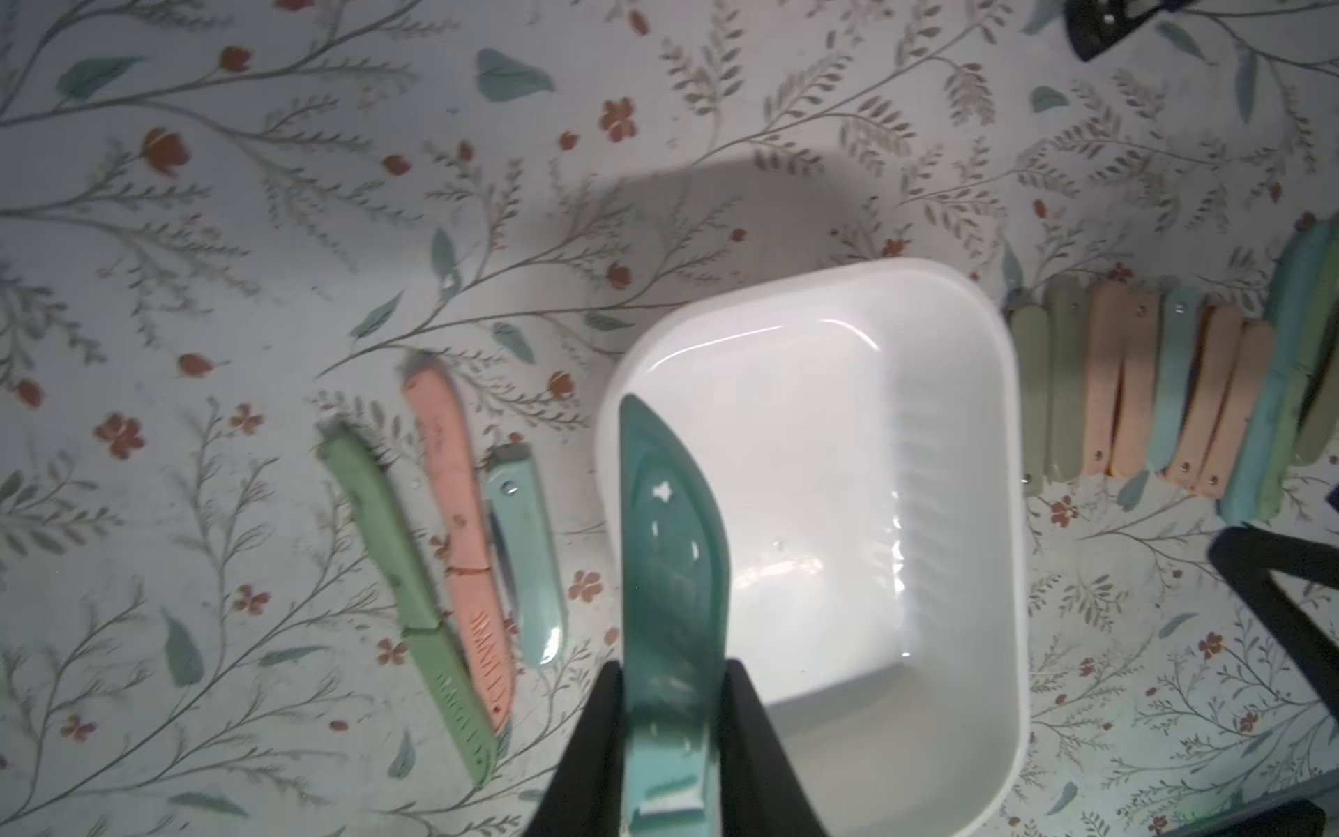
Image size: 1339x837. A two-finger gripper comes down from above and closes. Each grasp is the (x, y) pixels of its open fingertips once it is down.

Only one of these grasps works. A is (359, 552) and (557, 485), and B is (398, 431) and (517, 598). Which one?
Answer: A

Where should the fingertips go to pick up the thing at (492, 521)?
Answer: [[375, 582], [563, 510]]

